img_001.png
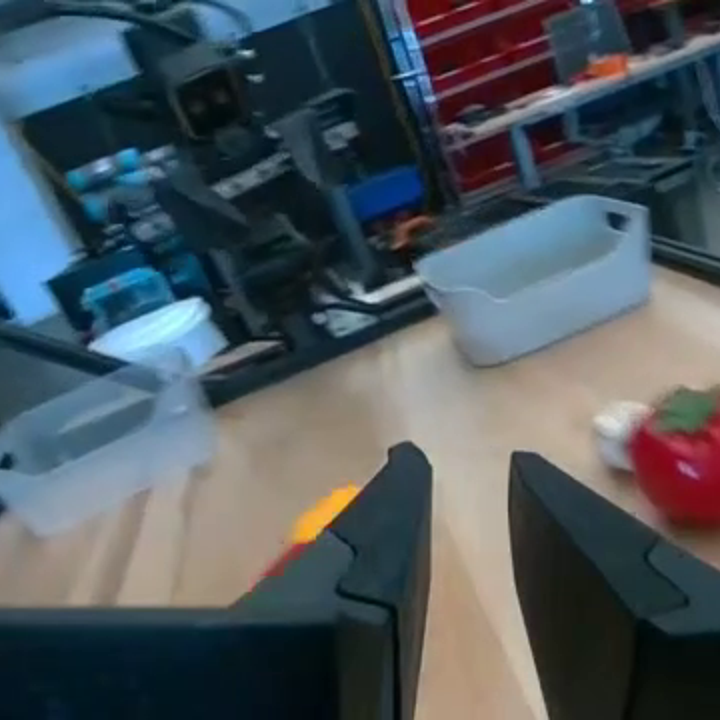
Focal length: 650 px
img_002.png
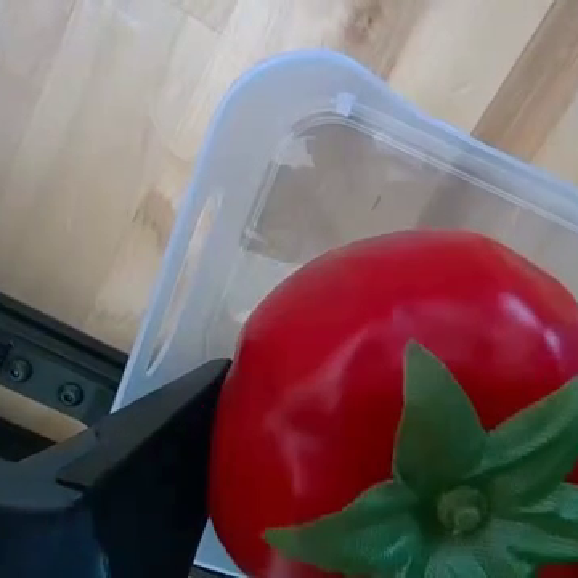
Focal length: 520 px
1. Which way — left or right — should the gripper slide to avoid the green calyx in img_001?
Left
